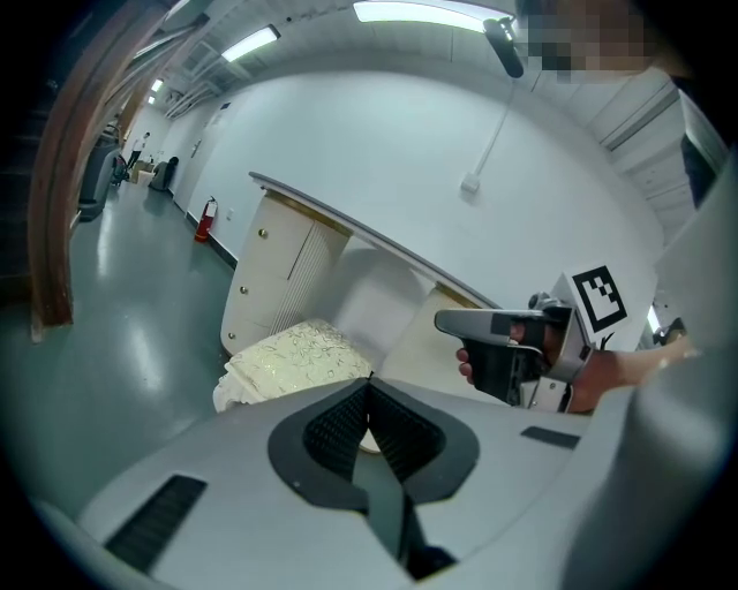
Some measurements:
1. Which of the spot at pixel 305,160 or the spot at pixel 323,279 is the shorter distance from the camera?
spot at pixel 323,279
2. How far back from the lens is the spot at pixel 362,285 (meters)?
1.028
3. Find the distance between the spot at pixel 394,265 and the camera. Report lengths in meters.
0.972
